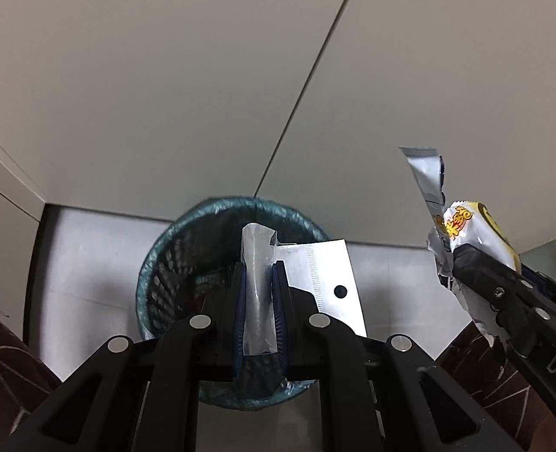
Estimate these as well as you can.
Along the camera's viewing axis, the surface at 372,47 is 13.4 cm out.
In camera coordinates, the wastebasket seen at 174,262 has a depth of 37.3 cm.
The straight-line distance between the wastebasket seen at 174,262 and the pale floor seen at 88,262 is 30.3 cm.
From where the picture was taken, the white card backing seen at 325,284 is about 13.3 cm away.
